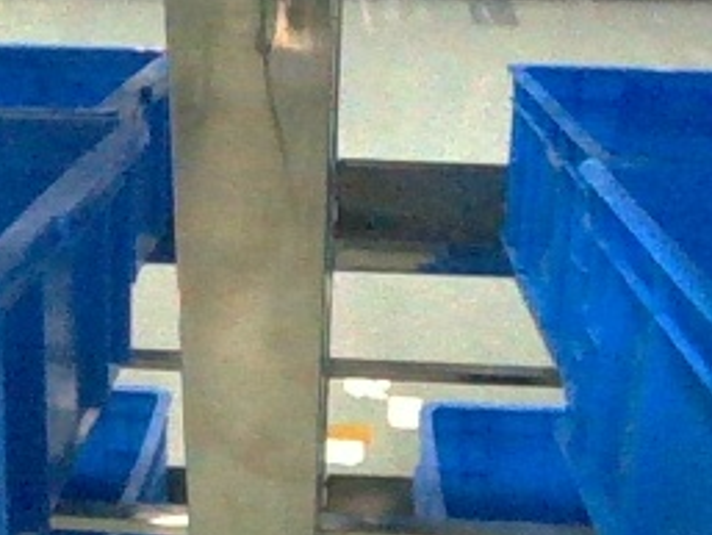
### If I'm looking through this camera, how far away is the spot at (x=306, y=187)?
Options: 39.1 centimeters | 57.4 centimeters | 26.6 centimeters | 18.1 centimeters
26.6 centimeters

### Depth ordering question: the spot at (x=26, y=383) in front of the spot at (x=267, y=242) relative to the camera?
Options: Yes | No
No

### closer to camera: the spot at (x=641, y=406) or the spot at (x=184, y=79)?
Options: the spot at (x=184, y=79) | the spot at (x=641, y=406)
the spot at (x=184, y=79)

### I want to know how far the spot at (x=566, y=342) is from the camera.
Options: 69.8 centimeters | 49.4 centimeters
69.8 centimeters

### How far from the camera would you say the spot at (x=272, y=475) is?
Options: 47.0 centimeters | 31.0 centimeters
31.0 centimeters

